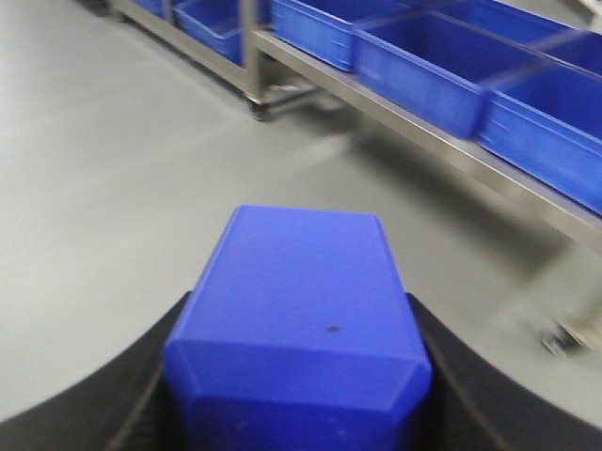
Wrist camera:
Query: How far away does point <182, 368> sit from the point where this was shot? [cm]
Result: 8.5 centimetres.
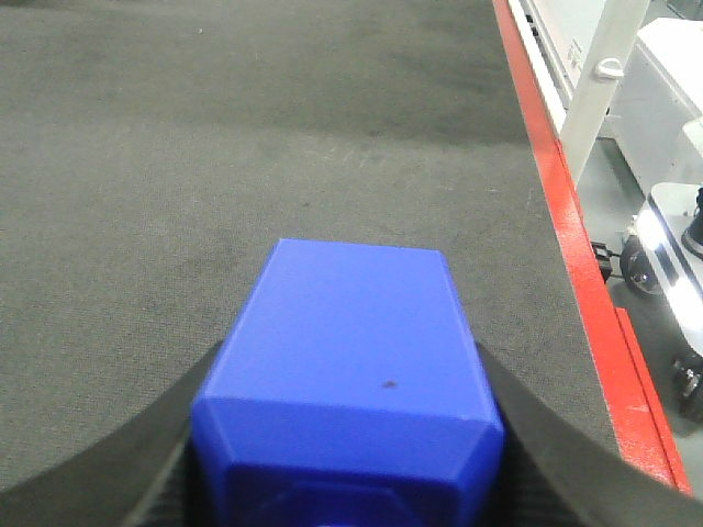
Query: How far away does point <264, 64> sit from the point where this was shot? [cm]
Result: 74.2 centimetres.
